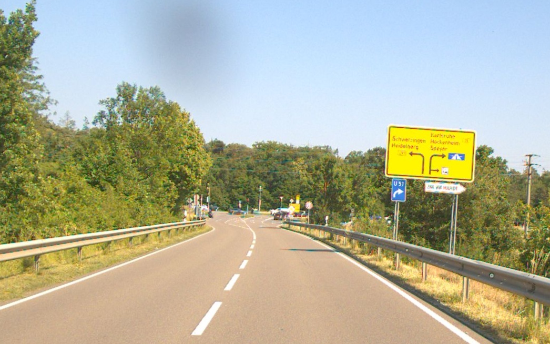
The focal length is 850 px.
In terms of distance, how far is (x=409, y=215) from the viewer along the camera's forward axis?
132 ft

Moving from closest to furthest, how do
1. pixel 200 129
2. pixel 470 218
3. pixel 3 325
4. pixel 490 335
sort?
1. pixel 490 335
2. pixel 3 325
3. pixel 470 218
4. pixel 200 129

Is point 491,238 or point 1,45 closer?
point 1,45

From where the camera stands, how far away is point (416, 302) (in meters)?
13.8

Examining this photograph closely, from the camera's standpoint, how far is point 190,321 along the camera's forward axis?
11753mm

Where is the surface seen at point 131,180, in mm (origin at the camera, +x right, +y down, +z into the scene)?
(-7637, 437, 46111)

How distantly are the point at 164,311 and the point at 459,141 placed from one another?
1933cm

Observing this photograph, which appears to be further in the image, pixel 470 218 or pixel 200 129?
pixel 200 129

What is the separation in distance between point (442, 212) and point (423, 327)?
27997 millimetres

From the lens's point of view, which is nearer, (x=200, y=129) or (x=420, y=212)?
(x=420, y=212)

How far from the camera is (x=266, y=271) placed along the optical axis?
21.1 metres

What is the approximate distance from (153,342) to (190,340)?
0.44m

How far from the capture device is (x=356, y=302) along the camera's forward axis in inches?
550

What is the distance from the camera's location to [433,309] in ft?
42.4

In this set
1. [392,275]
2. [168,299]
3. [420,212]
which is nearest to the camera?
[168,299]

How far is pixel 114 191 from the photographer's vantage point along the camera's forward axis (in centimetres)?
4170

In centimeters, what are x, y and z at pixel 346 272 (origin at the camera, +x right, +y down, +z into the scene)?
(178, 237, 2096)

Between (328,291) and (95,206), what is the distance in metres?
19.8

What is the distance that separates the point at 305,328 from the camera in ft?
35.8

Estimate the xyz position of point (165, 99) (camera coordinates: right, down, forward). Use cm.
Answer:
(-750, -479, 5971)

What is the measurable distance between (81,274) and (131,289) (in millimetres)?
3746

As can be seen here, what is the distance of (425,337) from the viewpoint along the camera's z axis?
10054 millimetres

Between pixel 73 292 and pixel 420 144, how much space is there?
1683cm
